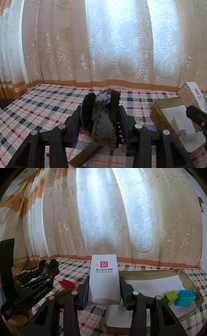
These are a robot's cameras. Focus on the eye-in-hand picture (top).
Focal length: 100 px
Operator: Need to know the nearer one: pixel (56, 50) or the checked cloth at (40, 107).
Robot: the checked cloth at (40, 107)
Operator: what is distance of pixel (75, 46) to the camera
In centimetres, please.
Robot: 37.8 cm
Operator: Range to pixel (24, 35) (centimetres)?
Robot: 35.3 cm
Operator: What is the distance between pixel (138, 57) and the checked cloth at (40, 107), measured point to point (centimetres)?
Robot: 43.6 cm
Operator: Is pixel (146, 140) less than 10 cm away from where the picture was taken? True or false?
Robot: true
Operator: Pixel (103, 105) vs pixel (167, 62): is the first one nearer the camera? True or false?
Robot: true
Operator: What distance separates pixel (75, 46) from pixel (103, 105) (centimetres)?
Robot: 35.4 cm
